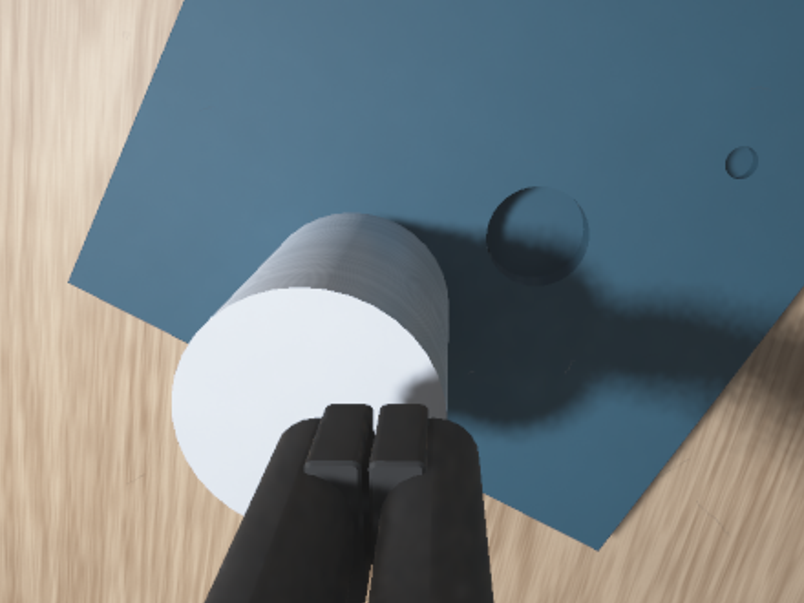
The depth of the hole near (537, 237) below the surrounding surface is 9 millimetres.
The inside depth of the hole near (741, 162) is 4 millimetres.
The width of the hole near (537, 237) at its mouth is 28 millimetres.
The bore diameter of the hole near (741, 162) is 9 millimetres.
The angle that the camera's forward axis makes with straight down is 19 degrees.
